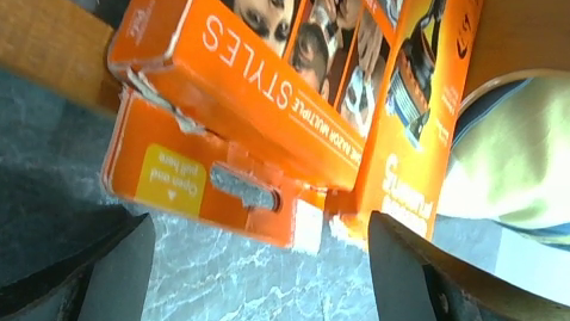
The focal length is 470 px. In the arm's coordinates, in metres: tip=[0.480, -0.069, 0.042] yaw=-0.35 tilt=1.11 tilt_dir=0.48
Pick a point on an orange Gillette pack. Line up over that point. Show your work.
Orange Gillette pack: at (293, 1)
Where the gripper would land: (259, 225)
Offset right in the image ≈ -0.003 m
Offset up in the image ≈ 0.067 m
Image right, in the arm's axes = (cos(yaw), sin(yaw)) = (cos(-0.35), sin(-0.35)) = (0.939, -0.343)
Image up, in the arm's axes = (-sin(yaw), cos(yaw)) = (0.343, 0.939)
Move = offset right · image right + offset up · image up = -0.003 · (0.939, -0.343) + 0.067 · (0.343, 0.939) = (0.020, 0.064) m
New position = tip + move = (0.480, -0.069) + (0.020, 0.064) = (0.500, -0.005) m
Length of the move = √(0.020² + 0.064²) = 0.067 m
Already lined up (within 0.02 m)? 0.067 ≥ 0.02, so no
